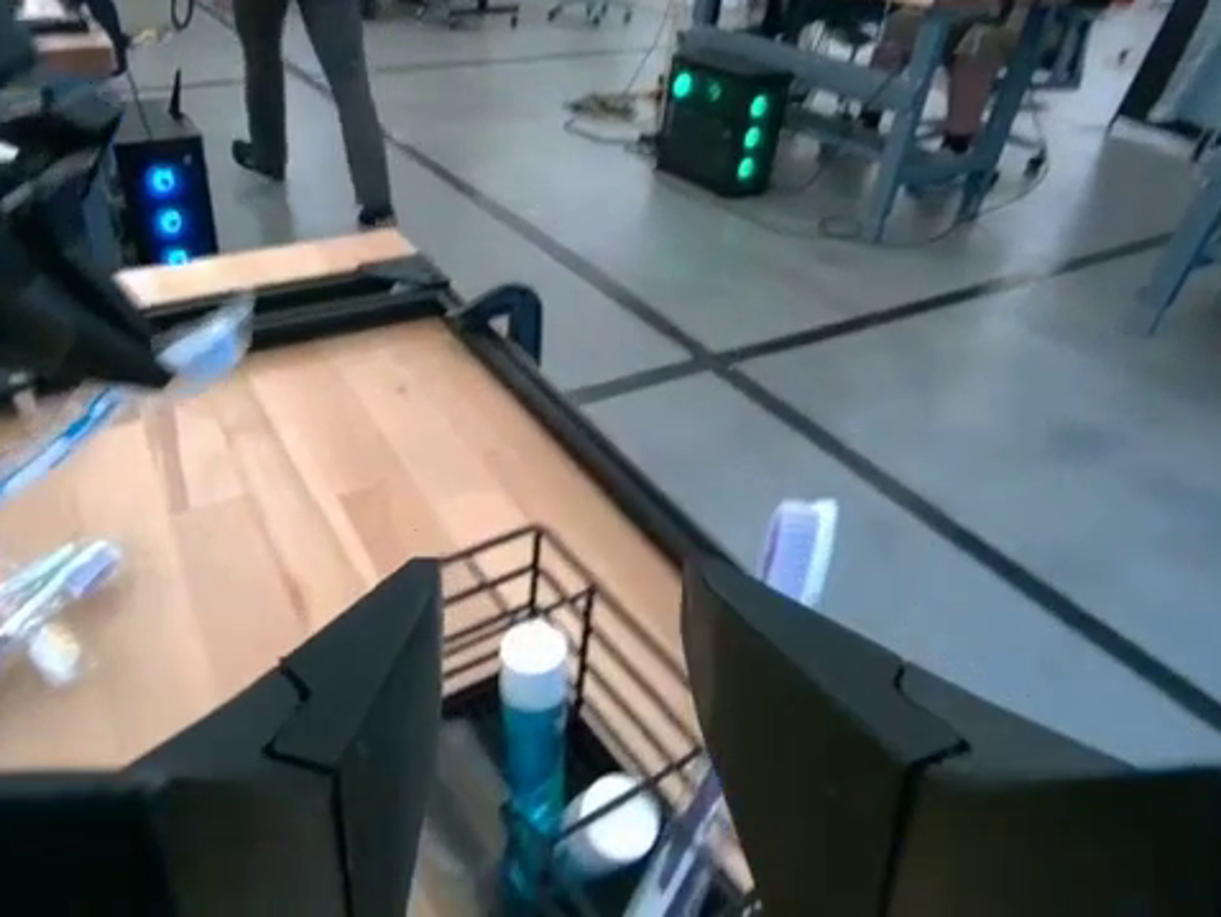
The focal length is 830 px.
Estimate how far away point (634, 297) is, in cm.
263.8
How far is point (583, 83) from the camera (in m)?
4.83
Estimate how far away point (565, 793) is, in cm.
34.1
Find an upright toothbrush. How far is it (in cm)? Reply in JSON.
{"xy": [798, 547], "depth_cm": 22.7}
